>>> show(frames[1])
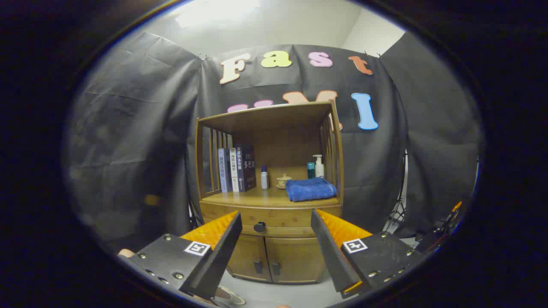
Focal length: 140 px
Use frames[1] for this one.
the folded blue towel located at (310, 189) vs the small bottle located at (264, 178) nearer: the folded blue towel
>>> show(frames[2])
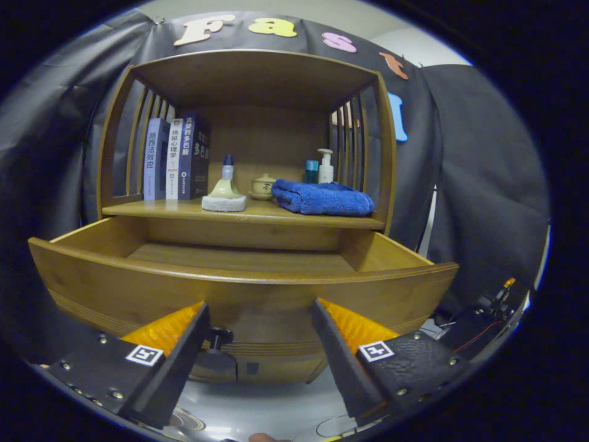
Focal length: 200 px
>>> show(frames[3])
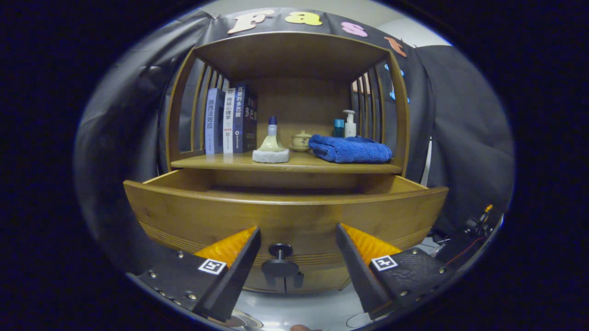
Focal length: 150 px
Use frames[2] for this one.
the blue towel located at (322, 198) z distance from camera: 13.5 inches
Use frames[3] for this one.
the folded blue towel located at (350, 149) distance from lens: 11.5 inches
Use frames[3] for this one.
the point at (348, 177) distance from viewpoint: 18.5 inches
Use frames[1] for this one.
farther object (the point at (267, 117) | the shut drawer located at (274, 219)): the point at (267, 117)
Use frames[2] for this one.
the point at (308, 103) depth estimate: 21.4 inches
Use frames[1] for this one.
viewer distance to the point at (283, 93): 32.0 inches
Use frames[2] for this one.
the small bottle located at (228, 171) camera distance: 20.0 inches
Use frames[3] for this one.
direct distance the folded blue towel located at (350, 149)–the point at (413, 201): 6.9 inches
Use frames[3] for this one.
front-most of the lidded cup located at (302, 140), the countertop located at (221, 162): the countertop
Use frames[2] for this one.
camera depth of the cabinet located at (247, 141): 23.6 inches
